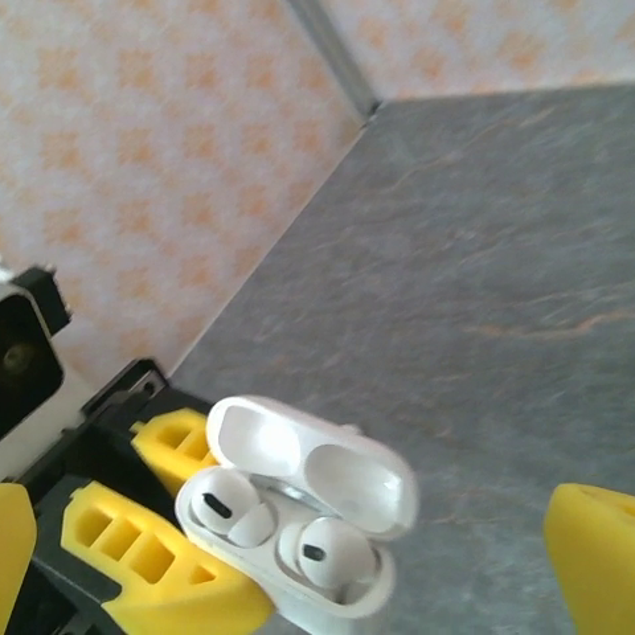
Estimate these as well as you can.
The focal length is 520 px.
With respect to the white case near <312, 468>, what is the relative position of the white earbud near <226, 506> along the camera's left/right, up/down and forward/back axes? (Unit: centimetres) 2.1 left, 0.9 down and 0.0 back
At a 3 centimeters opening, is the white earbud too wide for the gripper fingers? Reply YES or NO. NO
